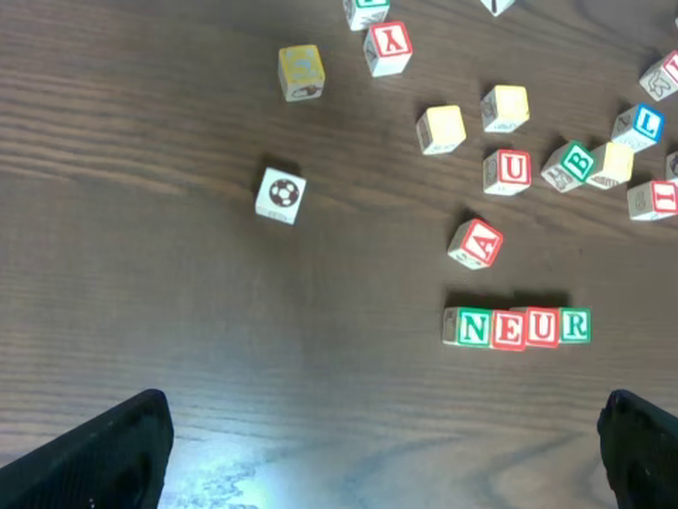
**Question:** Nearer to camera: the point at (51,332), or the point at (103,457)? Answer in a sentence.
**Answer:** The point at (103,457) is nearer.

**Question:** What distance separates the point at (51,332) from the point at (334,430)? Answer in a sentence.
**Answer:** It comes to 21.1 centimeters.

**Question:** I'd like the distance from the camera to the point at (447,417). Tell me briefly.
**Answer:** 36.8 centimeters or so.

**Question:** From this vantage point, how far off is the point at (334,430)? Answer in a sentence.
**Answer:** Its depth is about 35.3 centimeters.

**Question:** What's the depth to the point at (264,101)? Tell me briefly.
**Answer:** About 38.2 centimeters.

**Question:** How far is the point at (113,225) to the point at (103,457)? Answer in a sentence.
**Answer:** It comes to 30.2 centimeters.

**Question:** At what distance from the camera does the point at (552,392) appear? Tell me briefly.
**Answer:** About 38.5 centimeters.

